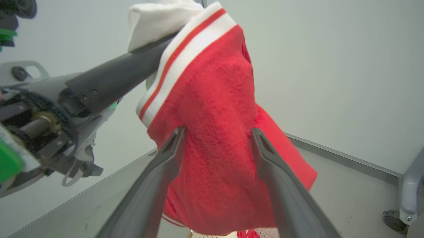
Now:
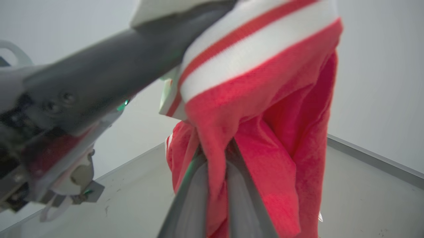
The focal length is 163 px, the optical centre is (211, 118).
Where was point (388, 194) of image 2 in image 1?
[358, 184]
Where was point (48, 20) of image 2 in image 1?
[33, 41]
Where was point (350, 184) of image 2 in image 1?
[325, 179]
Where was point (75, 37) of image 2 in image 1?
[60, 56]
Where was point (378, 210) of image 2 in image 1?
[351, 199]
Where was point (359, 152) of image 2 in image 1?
[330, 149]
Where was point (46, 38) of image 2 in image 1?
[30, 57]
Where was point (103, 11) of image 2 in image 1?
[87, 31]
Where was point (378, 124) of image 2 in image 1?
[341, 122]
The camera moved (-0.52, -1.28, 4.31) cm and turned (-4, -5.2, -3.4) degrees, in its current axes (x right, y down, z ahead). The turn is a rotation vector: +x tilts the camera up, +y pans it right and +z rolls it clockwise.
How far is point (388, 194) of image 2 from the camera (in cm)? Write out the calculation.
Match in image 1: (358, 184)
Lens distortion: too large to triangulate
Depth by eye: about 54.1 cm
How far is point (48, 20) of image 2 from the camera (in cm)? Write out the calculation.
Match in image 1: (33, 41)
Lens distortion: too large to triangulate
Depth by eye: about 44.2 cm
